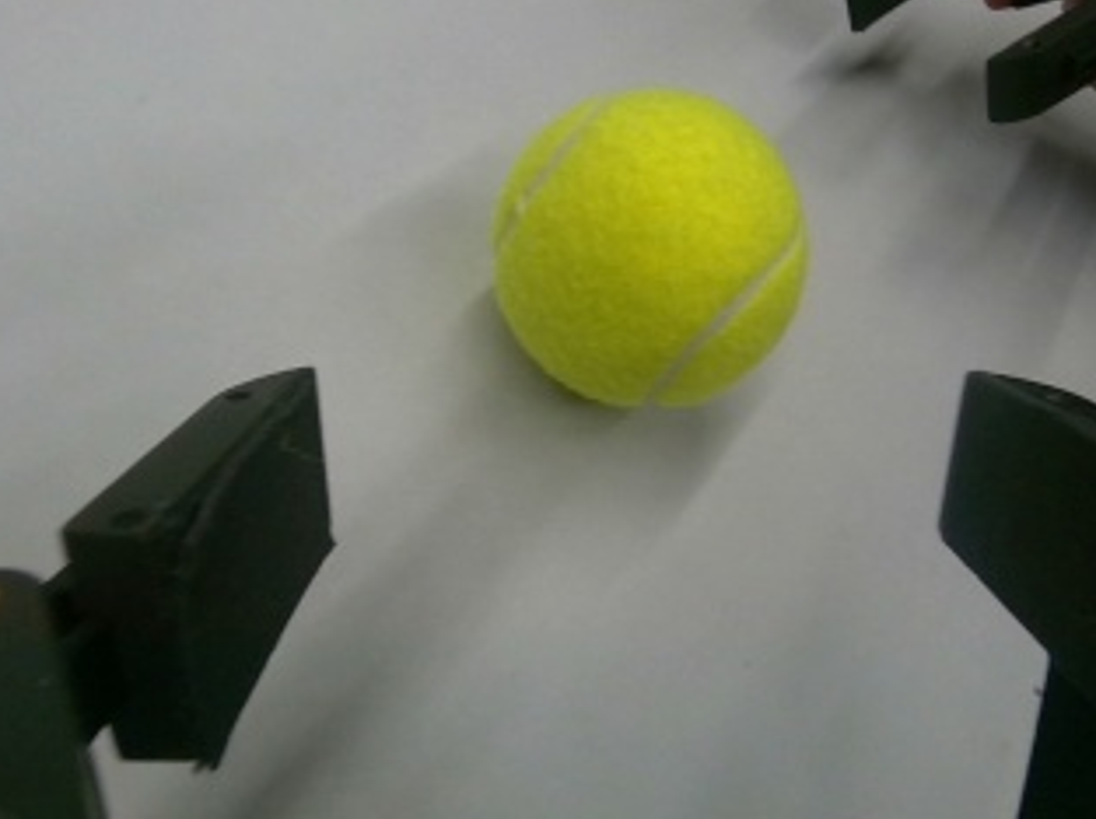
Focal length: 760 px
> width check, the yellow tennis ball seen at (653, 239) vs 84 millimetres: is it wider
no
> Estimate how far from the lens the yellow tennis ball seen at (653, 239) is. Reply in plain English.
That's 132 millimetres.
